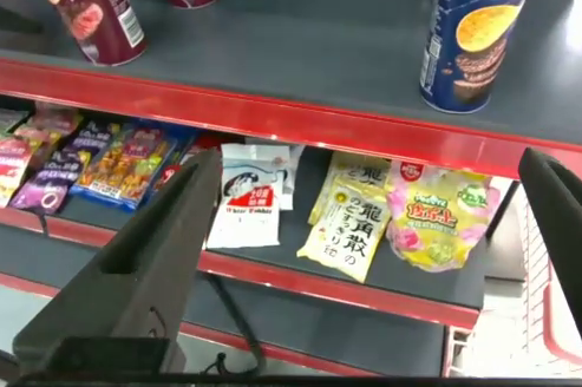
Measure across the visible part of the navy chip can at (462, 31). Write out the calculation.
Real size ≈ 5.6 cm
Edges: (430, 26), (506, 40)
Size in the image = √((506 − 430)² + (40 − 26)²) = 77 px
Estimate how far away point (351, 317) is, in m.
1.04
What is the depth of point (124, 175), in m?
0.82
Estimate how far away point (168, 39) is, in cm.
44.2
